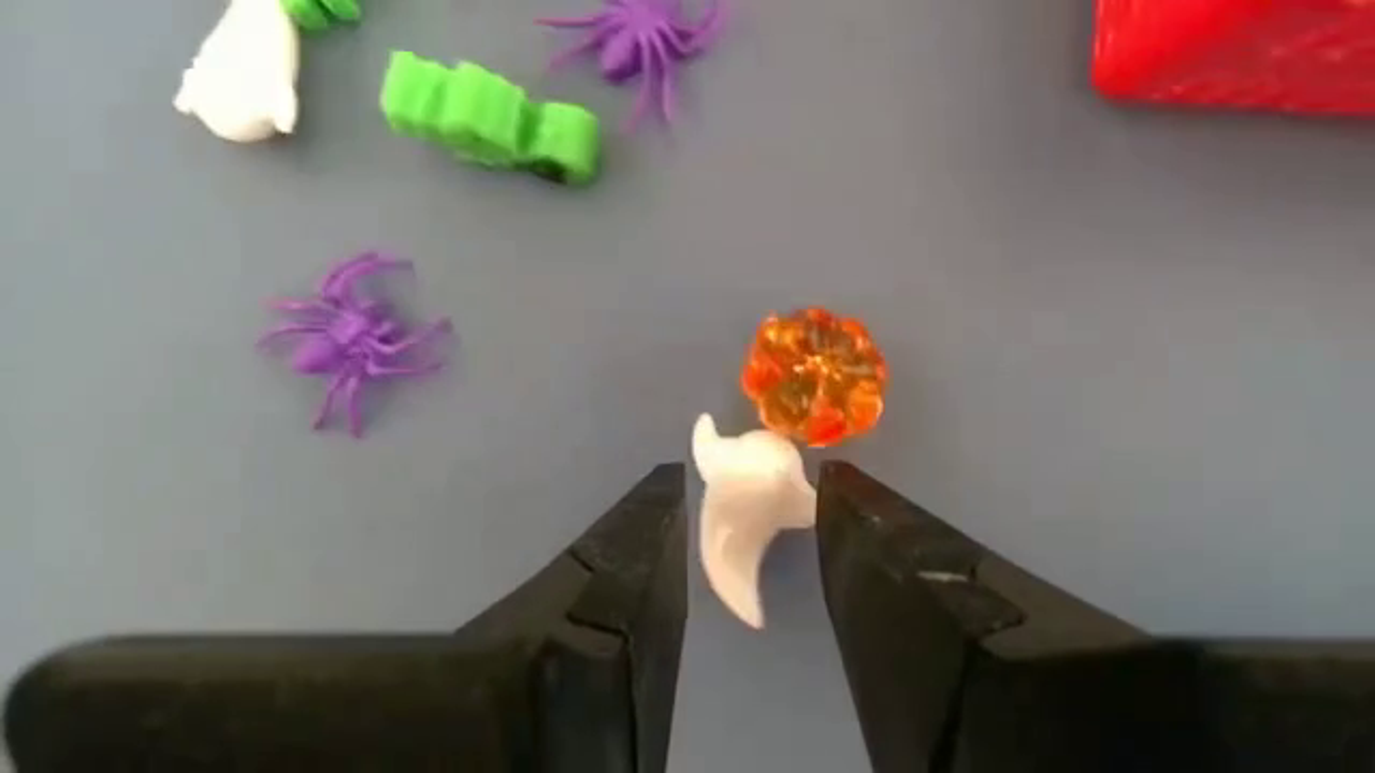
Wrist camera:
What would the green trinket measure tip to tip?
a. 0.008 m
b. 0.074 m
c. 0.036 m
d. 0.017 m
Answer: c
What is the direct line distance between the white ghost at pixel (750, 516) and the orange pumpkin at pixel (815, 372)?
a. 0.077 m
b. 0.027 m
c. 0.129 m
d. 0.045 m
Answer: b
